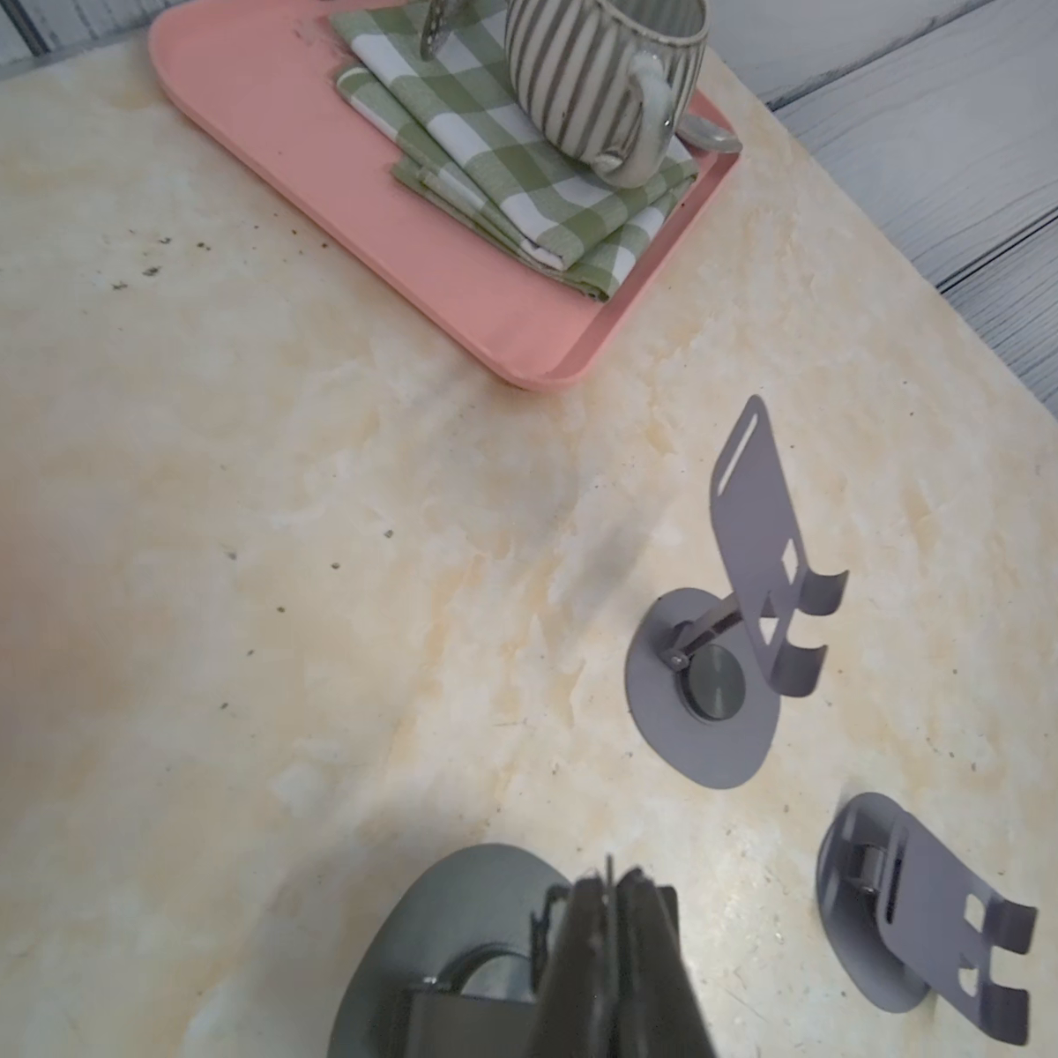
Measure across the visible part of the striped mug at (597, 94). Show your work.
Real size ≈ 9.0 cm
Edges: (515, 94), (692, 94)
Apparent size = 692 − 515 = 177 px
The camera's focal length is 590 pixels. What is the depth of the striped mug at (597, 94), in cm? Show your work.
Distance = focal length × real size / apparent size = 590 × 9.0 / 177 = 30.0 cm
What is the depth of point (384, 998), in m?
0.177
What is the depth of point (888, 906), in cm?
25.8
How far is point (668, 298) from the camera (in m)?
0.351
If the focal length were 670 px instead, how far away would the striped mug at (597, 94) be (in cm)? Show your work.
Distance = focal length × real size / apparent size = 670 × 9.0 / 177 = 34.1 cm
